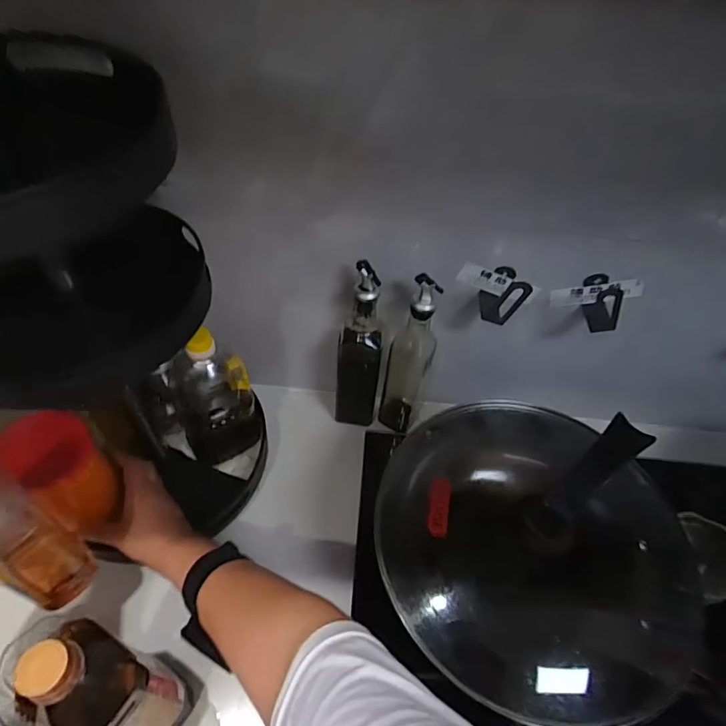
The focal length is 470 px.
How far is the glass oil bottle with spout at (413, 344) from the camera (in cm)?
65.7
